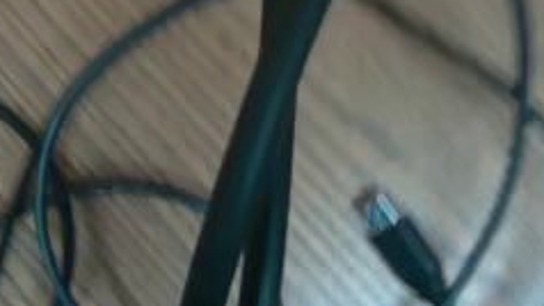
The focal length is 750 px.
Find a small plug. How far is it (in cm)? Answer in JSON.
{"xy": [396, 236], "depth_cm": 27.2}
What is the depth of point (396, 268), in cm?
27.6
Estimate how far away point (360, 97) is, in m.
0.281
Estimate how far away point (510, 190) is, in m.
0.278
